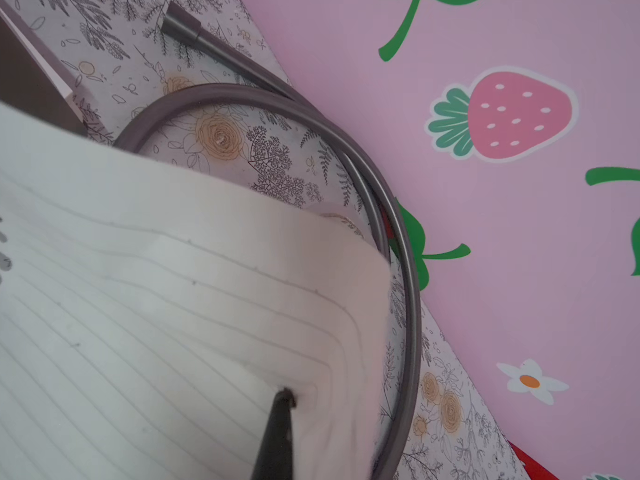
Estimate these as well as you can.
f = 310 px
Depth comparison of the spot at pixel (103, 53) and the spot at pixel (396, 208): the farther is the spot at pixel (396, 208).
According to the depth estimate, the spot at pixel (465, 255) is 0.34 m from the camera.
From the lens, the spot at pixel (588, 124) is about 0.23 m away.
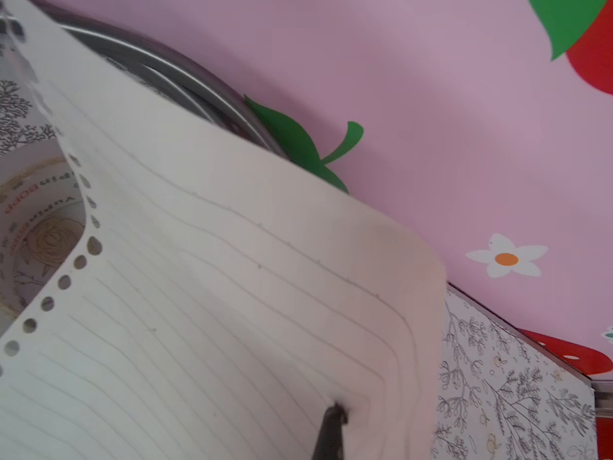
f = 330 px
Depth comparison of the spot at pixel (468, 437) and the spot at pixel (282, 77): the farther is the spot at pixel (468, 437).
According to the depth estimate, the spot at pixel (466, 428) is 0.27 m from the camera.
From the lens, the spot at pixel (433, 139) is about 0.22 m away.
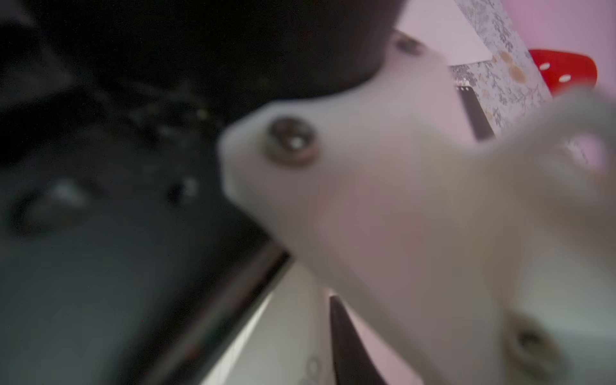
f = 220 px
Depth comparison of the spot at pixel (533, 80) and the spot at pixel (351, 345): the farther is the spot at pixel (533, 80).
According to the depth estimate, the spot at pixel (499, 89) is 0.40 m from the camera.
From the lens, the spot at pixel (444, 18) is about 0.44 m away.
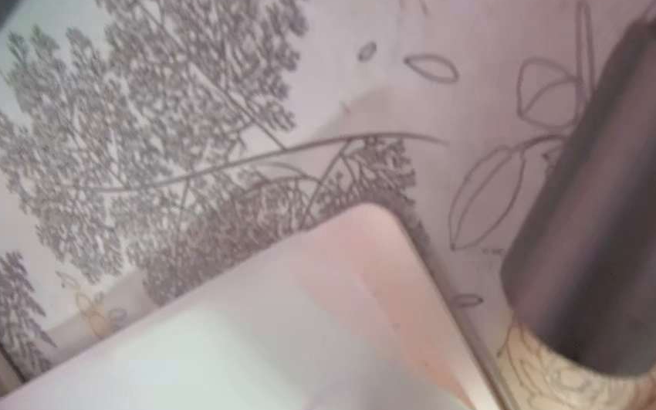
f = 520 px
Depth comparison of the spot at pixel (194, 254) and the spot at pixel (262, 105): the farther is the spot at pixel (194, 254).
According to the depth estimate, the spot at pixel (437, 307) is 0.08 m from the camera.
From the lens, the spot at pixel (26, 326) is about 0.17 m away.
